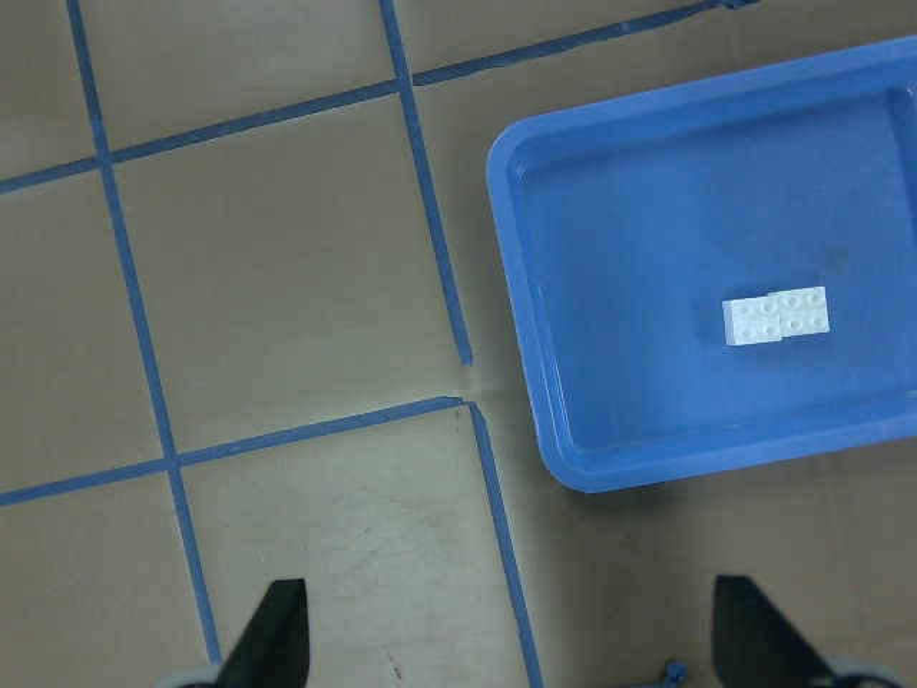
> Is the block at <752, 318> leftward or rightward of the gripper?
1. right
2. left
1. right
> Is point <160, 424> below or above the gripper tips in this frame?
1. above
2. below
1. above
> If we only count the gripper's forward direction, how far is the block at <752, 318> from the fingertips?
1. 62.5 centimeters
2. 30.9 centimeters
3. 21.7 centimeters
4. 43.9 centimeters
2. 30.9 centimeters
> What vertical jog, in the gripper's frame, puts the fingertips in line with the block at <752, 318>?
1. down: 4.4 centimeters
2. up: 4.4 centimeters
2. up: 4.4 centimeters
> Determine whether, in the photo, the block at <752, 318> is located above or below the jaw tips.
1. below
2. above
2. above
